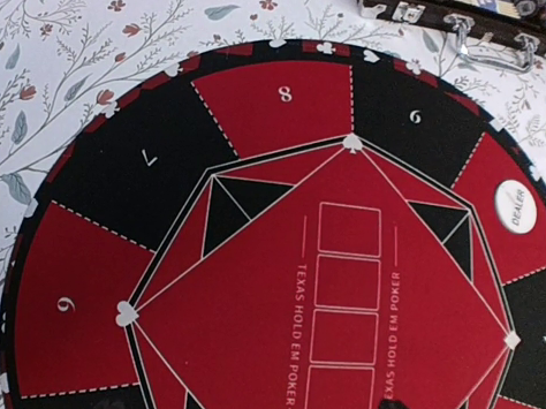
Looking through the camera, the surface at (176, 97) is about 28.7 cm away.
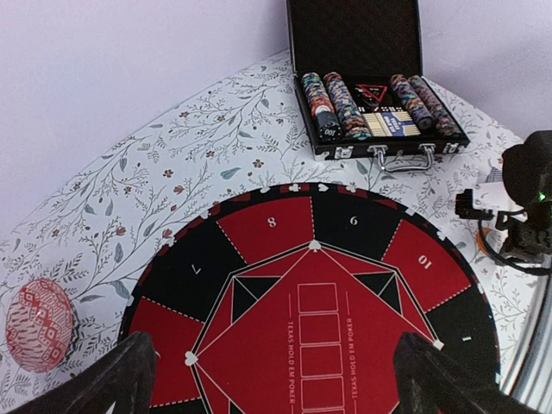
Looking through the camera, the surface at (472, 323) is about 29.6 cm away.
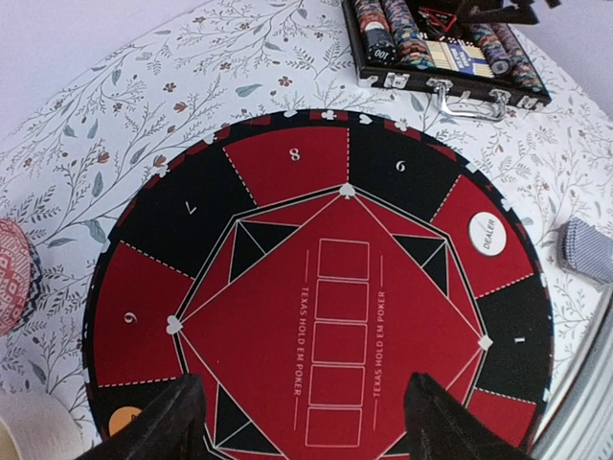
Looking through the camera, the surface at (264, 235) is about 29.2 cm away.
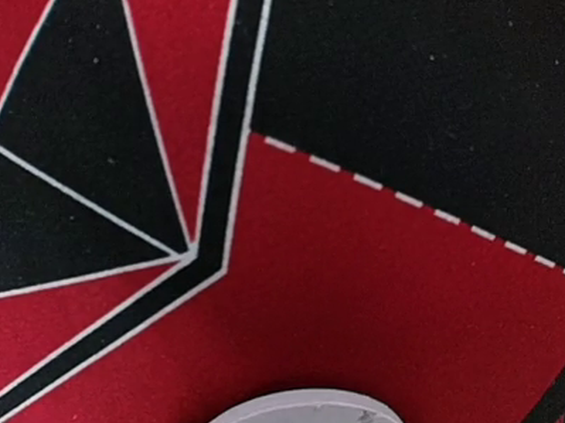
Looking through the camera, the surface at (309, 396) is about 8.3 cm away.
